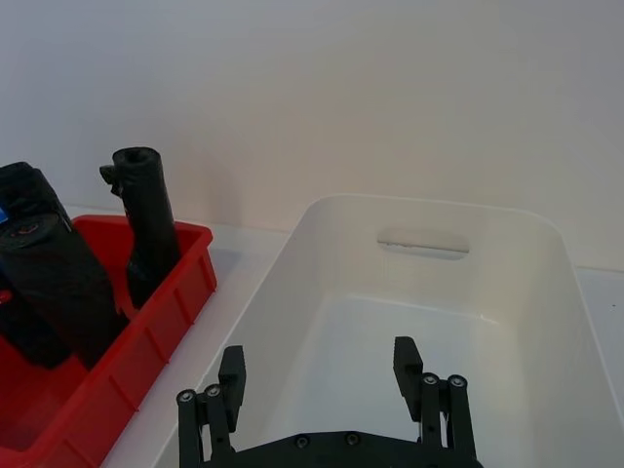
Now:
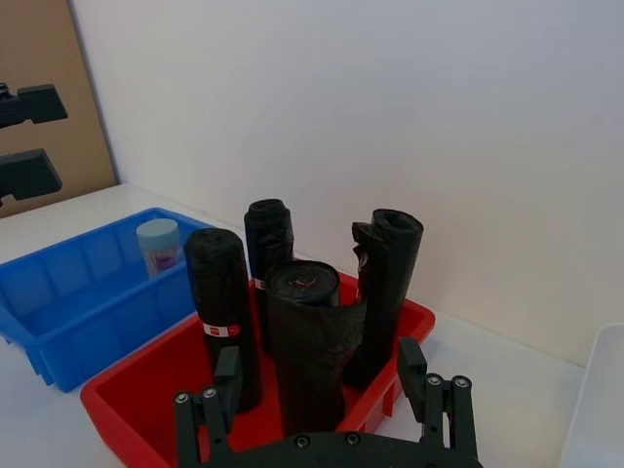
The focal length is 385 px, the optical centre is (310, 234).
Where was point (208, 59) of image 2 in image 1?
out of view
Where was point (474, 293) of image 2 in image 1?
[262, 205]
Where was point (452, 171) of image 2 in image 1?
[204, 99]
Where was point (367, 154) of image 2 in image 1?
[130, 98]
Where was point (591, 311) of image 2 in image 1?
[340, 194]
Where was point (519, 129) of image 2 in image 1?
[238, 50]
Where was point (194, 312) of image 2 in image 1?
out of view
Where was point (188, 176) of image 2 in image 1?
out of view
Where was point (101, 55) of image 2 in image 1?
out of view
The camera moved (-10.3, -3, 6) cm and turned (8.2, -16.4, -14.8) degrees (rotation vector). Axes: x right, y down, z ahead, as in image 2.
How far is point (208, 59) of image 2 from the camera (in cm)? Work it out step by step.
In image 1: out of view, so can't triangulate
Depth by eye: about 55.4 cm
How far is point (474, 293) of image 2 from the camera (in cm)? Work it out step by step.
In image 1: (262, 205)
Lens distortion: small
Without the rotation = (262, 205) rotated by (-8.2, 16.4, 14.8) degrees = (374, 263)
Disparity in x = 374 - 474 = -100 px
Pixels from centre = 374 - 310 = 64 px
Depth = (focal length * move right - pixels from centre * move ahead) / disparity = (385 * (-10.3) - 64 * 6) / (-100) = (-3965.5 - 384) / (-100) = -4349.5 / (-100) = 43.5 cm
